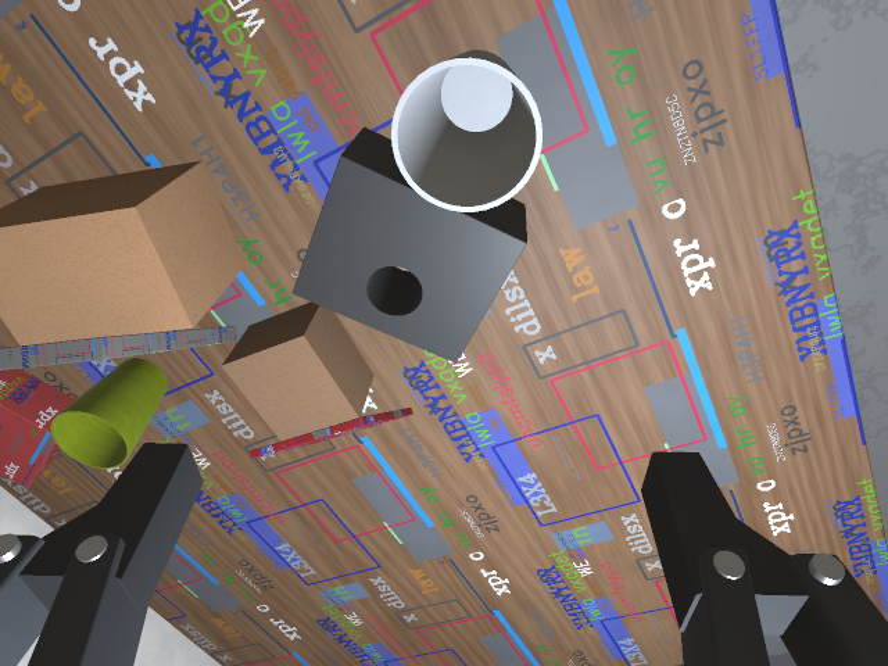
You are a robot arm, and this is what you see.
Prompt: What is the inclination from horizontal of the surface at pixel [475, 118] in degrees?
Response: 0 deg.

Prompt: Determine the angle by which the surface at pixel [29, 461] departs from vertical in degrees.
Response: 90 deg.

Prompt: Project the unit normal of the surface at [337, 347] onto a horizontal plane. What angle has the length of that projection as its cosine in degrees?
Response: 0 deg.

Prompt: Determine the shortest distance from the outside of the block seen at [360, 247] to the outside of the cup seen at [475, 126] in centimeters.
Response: 1.9 cm.

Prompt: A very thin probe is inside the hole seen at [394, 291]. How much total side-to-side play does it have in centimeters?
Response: 3.8 cm.

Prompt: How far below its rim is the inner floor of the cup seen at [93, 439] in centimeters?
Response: 8.0 cm.

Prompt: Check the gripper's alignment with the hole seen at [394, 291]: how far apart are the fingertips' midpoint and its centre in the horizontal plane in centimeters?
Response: 11.3 cm.

